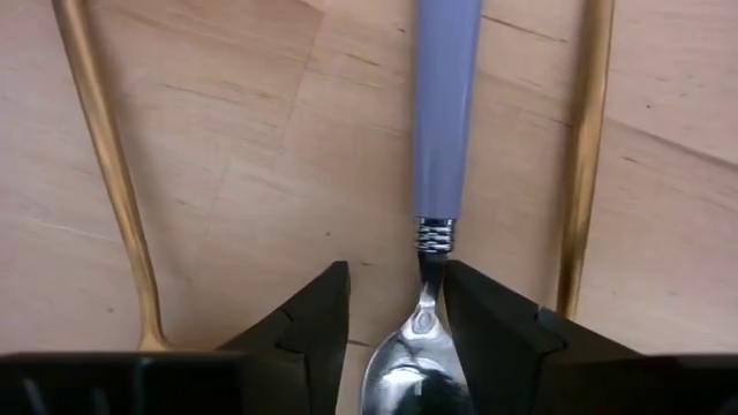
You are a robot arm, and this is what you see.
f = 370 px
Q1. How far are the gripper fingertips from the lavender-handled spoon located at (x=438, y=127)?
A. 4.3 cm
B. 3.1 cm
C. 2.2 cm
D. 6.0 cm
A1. A

